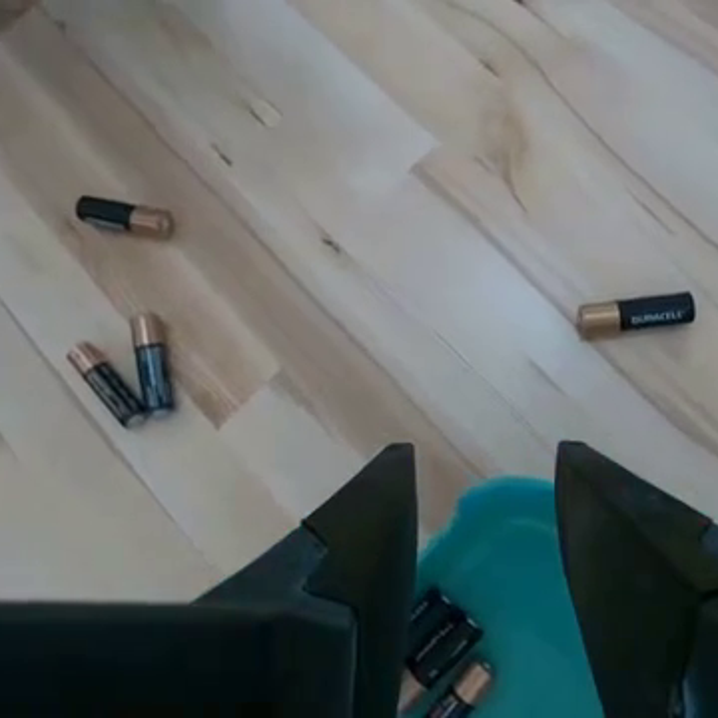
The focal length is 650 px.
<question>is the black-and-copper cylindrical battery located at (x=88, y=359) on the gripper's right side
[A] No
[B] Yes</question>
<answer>[A] No</answer>
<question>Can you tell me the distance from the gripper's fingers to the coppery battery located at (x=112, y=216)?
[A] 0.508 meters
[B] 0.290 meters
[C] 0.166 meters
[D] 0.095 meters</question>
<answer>[B] 0.290 meters</answer>
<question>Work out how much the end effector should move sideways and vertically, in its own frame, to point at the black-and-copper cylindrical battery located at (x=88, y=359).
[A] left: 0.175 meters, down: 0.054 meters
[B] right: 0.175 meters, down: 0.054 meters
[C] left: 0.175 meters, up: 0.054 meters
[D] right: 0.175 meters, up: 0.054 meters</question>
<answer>[A] left: 0.175 meters, down: 0.054 meters</answer>
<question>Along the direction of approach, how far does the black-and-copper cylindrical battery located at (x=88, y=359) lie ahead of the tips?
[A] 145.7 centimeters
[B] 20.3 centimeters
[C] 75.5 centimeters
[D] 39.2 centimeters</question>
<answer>[B] 20.3 centimeters</answer>
